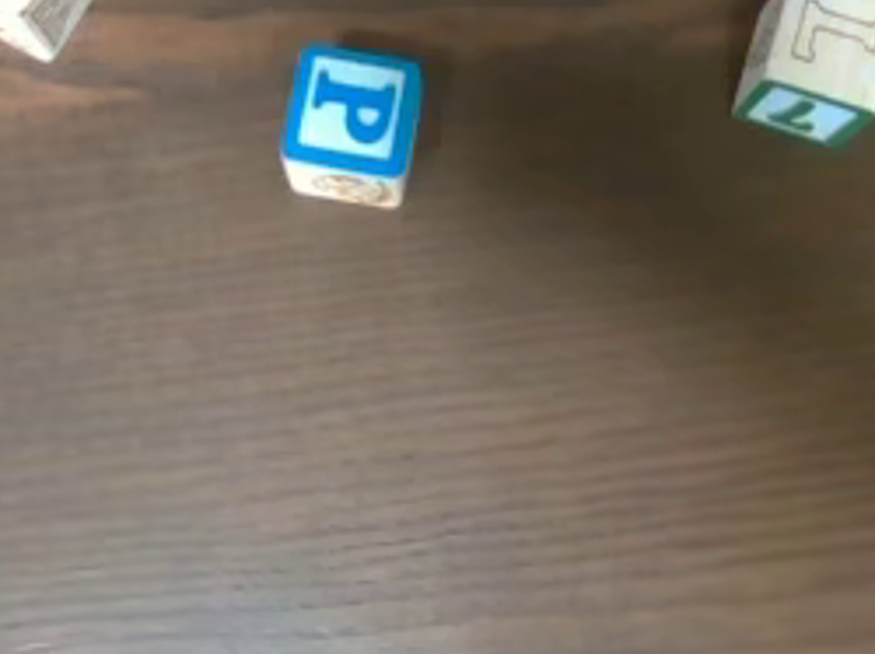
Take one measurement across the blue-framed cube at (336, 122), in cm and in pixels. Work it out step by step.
Real span ≈ 3.1 cm
Opposite edges: (288, 113), (415, 138)
Span in the image = √((415 - 288)² + (138 - 113)²) = 129 px
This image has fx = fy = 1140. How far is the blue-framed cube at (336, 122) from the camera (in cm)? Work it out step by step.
Distance = focal length · real span / span in the image = 1140 · 3.1 / 129 = 27.4 cm
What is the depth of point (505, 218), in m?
0.306
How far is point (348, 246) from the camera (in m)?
0.303
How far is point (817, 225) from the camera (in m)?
0.309
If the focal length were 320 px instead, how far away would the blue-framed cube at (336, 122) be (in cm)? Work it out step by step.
Distance = focal length · real span / span in the image = 320 · 3.1 / 129 = 7.7 cm
